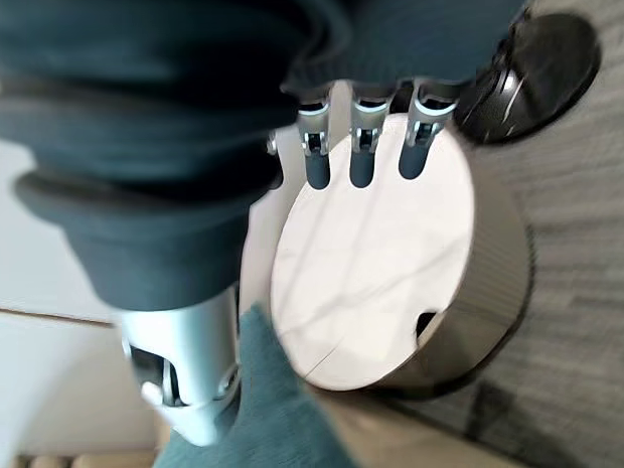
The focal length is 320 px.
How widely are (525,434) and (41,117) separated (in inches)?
30.05

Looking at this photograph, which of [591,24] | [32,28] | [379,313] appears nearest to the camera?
[32,28]

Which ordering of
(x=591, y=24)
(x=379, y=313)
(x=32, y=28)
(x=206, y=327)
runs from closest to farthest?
(x=32, y=28), (x=206, y=327), (x=379, y=313), (x=591, y=24)

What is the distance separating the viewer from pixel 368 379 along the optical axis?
1.726ft

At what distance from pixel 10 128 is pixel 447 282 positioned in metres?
0.505

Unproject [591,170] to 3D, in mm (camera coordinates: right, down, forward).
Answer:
(532, -120, 631)

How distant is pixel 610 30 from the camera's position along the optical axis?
0.691 m

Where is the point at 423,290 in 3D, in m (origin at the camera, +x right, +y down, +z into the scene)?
(0.173, 0.088, 0.500)

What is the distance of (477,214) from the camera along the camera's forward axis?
0.486 metres

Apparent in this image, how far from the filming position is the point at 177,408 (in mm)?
67

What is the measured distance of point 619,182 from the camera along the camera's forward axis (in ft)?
1.937

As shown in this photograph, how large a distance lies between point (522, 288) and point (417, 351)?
0.259 meters

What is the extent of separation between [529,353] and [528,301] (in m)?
0.097

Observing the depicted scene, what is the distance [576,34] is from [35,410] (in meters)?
1.397

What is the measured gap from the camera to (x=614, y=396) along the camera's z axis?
49.6cm

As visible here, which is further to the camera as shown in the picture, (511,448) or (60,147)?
(511,448)

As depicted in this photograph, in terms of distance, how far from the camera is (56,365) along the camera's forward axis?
2.138 ft

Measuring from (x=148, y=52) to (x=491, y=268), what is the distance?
1.850ft

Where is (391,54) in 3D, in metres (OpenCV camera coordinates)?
(0.015, -0.034, 0.063)

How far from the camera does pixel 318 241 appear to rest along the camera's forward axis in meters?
0.759

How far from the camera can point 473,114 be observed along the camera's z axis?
82.8 centimetres

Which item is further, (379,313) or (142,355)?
(379,313)

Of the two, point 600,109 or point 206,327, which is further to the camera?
point 600,109
